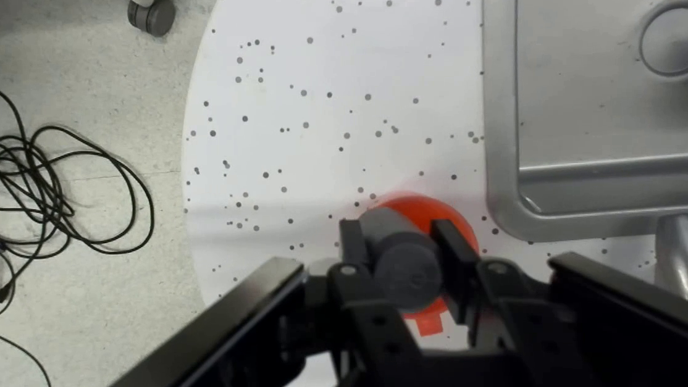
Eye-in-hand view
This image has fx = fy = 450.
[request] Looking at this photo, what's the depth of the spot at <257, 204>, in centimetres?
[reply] The spot at <257, 204> sits about 24.3 centimetres away.
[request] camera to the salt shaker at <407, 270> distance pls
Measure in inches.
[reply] That's 5.9 inches.
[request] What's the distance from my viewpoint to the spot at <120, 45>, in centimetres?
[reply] Maybe 77.0 centimetres.
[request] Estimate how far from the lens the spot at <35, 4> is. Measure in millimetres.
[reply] About 763 millimetres.
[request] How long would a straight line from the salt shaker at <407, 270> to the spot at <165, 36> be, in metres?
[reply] Just about 0.751 metres.
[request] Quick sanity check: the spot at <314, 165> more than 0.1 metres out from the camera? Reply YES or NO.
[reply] YES
